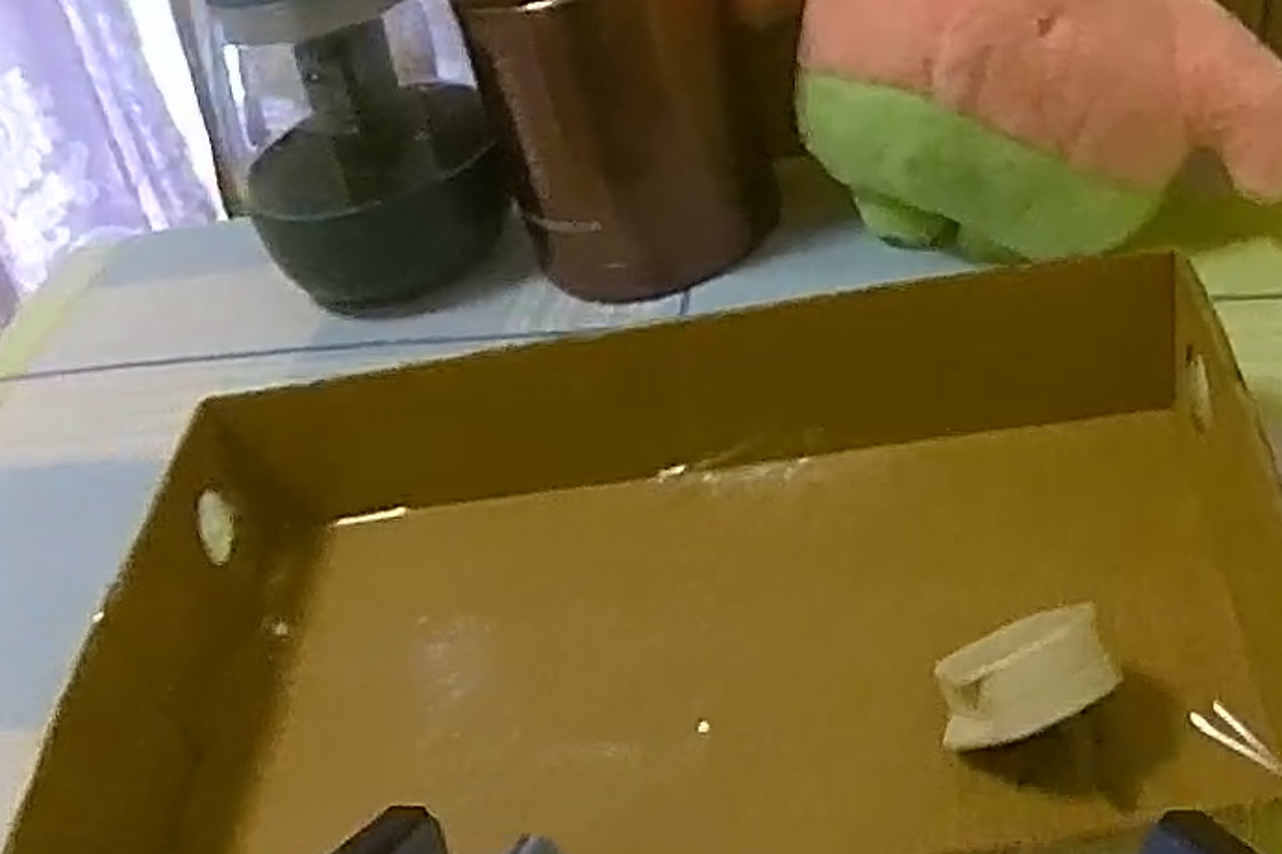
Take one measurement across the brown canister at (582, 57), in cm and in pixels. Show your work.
Physical size ≈ 10.1 cm
Endpoints: (481, 84), (730, 19)
Size in the image = √((730 − 481)² + (84 − 19)²) = 257 px
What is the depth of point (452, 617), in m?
0.44
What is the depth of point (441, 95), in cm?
56.5
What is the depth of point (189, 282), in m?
0.65
